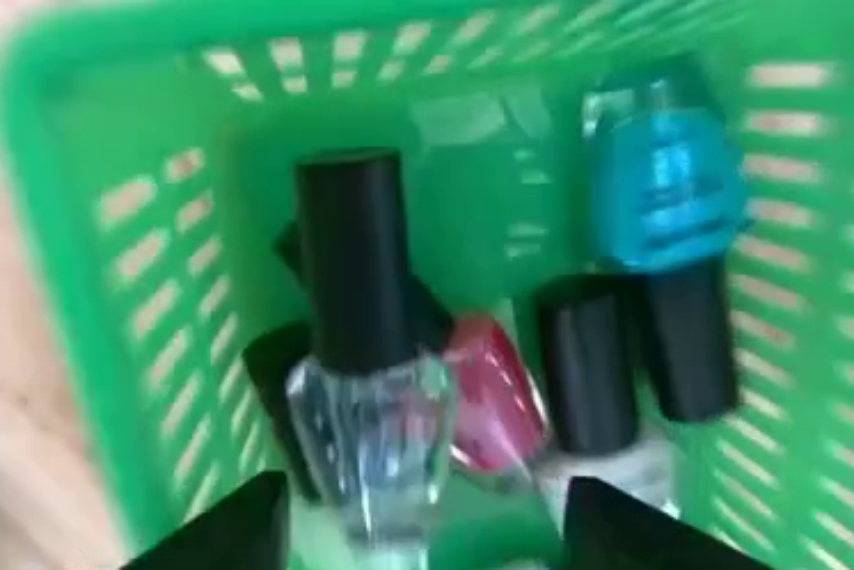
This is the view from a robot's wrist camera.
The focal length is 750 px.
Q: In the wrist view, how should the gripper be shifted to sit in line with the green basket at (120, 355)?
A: 3.7cm left and 3.0cm up should do it.
